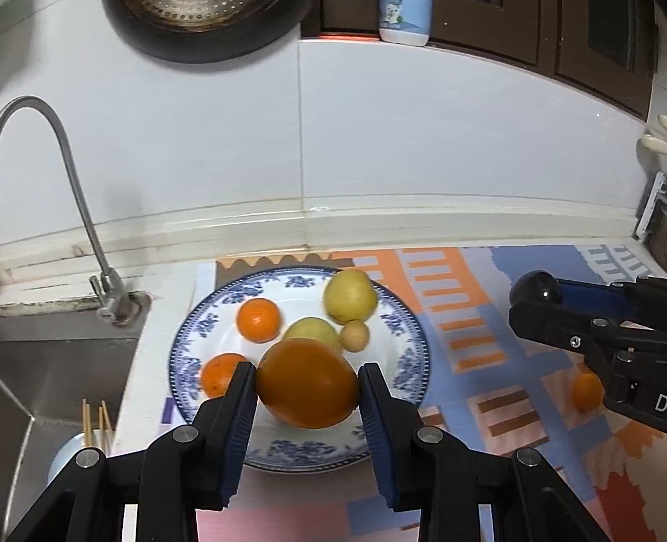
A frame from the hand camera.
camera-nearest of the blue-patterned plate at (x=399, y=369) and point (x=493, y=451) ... point (x=493, y=451)
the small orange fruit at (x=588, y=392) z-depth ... 216mm
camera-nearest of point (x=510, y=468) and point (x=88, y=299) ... point (x=510, y=468)
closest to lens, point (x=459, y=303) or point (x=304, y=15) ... point (x=304, y=15)
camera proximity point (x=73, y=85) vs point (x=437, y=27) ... point (x=73, y=85)
